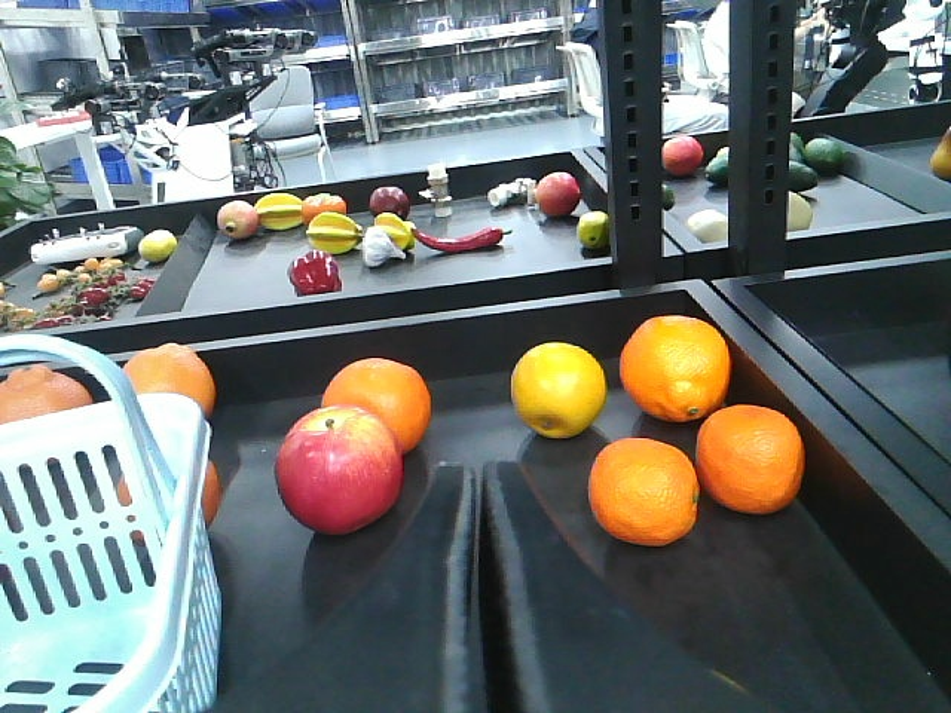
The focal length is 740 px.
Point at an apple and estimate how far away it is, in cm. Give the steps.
Position in the image: (338, 468)
Edge pixels: (309, 412), (366, 525)
Size in pixels = √((366 - 309)² + (525 - 412)²) = 127 px
Real size ≈ 9.8 cm
Depth = focal length · real size / size in pixels = 740 · 9.8 / 127 = 57.1 cm
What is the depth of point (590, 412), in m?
0.63
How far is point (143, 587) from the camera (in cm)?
50.5
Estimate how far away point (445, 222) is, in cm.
138.4
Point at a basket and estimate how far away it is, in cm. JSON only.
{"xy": [110, 600], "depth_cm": 50.3}
